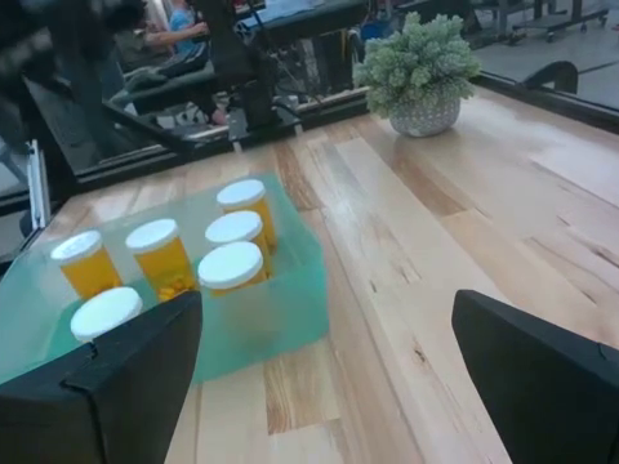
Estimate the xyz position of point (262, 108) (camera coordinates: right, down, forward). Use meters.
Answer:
(-0.079, -0.205, 0.696)

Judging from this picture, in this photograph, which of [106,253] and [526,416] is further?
[106,253]

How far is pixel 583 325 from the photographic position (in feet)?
0.85

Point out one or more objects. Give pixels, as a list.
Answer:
- basket (326, 309)

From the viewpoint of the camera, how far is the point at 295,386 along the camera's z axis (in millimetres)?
267

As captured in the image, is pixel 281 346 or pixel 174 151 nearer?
pixel 281 346

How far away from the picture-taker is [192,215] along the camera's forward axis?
397 millimetres

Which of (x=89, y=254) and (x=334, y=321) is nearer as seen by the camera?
(x=334, y=321)

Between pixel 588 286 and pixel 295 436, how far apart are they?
21.5 cm

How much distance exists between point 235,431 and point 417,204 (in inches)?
10.94

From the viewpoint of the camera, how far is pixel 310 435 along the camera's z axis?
0.773 ft

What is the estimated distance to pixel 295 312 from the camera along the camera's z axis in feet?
0.88

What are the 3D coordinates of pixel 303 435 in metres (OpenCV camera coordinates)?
(-0.004, 0.115, 0.236)

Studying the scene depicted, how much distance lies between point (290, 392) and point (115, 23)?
0.28m

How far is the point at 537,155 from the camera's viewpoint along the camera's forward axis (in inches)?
18.09

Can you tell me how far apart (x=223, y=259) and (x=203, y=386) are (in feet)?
0.29

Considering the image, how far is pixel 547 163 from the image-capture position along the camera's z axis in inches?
17.36

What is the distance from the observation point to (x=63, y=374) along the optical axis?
61mm
